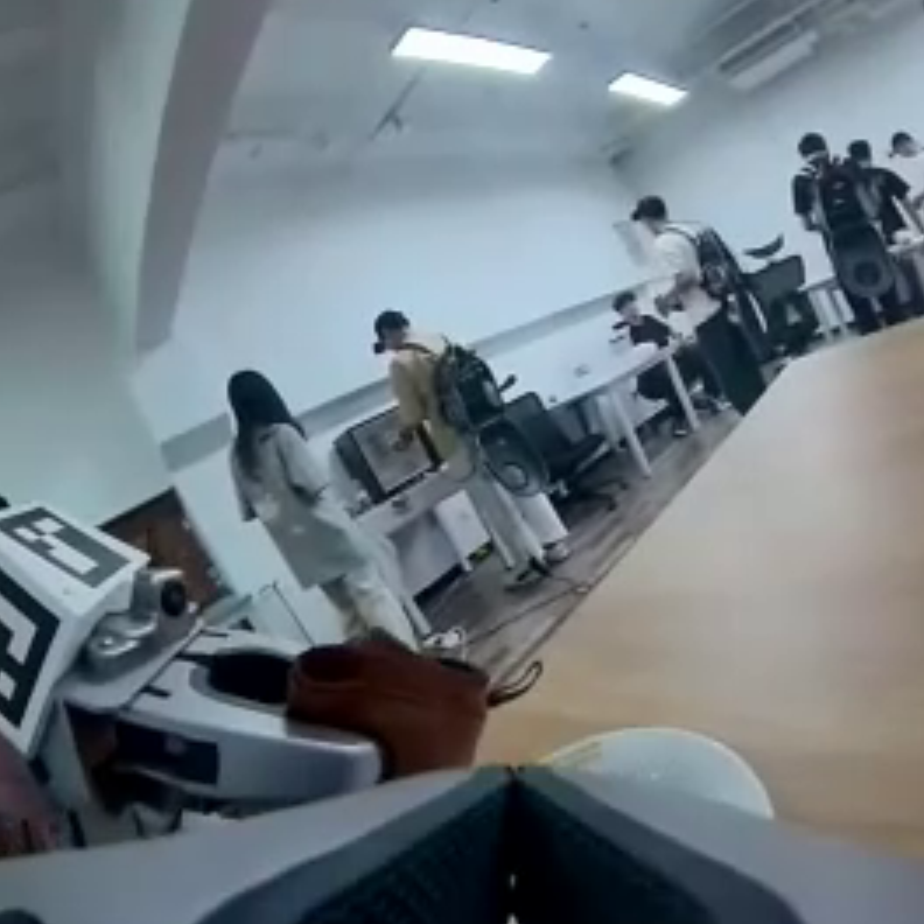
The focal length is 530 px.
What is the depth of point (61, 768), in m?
0.15
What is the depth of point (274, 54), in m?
2.06
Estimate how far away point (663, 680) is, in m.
0.31
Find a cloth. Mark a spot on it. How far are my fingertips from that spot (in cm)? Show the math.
Where the fingertips would meet: at (477, 765), depth ≈ 10.7 cm
Cloth: at (390, 680), depth ≈ 20.2 cm
Forward = object depth − fingertip depth = 20.2 − 10.7 = 9.5 cm
Right of the fingertips ≈ -4.1 cm
Down from the fingertips ≈ 1.2 cm
Straight-line distance = √(forward² + right² + down²) = √(9.5² + (-4.1)² + 1.2²) = 10.4 cm
